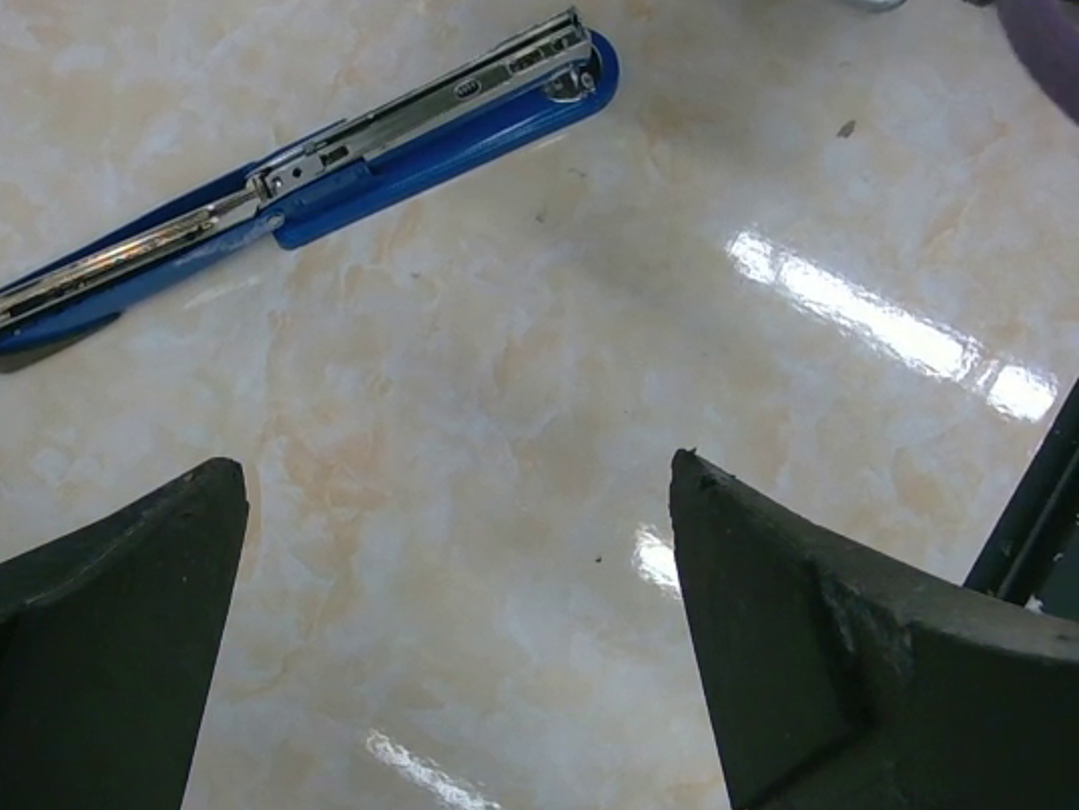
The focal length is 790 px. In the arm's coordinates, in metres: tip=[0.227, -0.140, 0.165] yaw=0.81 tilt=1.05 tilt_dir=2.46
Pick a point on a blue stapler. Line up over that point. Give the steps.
Blue stapler: at (550, 75)
Spot straight below the gripper: (516, 496)
Gap right in the picture ≈ 0.017 m
Gap up in the picture ≈ 0.154 m
Picture right, in the arm's axes = (cos(yaw), sin(yaw)) = (cos(0.81), sin(0.81)) = (0.689, 0.724)
Picture up, in the arm's axes = (-sin(yaw), cos(yaw)) = (-0.724, 0.689)
Move = gap right * picture right + gap up * picture up = 0.017 * (0.689, 0.724) + 0.154 * (-0.724, 0.689) = (-0.100, 0.118) m
Target = tip + move = (0.227, -0.140) + (-0.100, 0.118) = (0.127, -0.022) m
Length of the move = sqrt((-0.100)^2 + 0.118^2) = 0.155 m
Lined up to begin with (within 0.02 m)? 0.155 >= 0.02, so no
